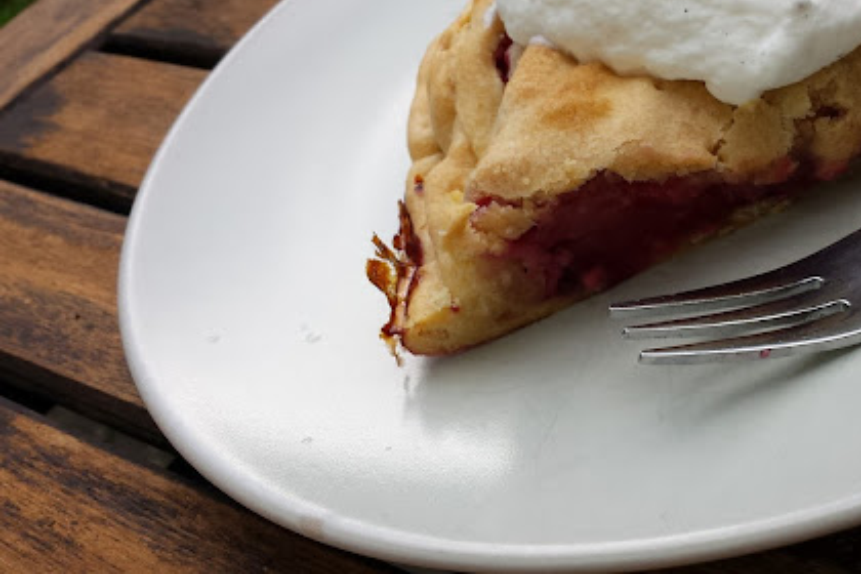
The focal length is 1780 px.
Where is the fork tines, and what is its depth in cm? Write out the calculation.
Pixel: (732, 316)
Opposite edges: (624, 331), (849, 306)
Apparent span = √((849 − 624)² + (331 − 306)²) = 226 px
Physical span ≈ 3.6 cm
Depth = focal length × physical span / apparent span = 1780 × 3.6 / 226 = 28.4 cm
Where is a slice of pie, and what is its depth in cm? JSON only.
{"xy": [671, 146], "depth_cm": 29.8}
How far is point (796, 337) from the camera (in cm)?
27.4
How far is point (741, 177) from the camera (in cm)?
30.7
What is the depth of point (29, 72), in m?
0.432
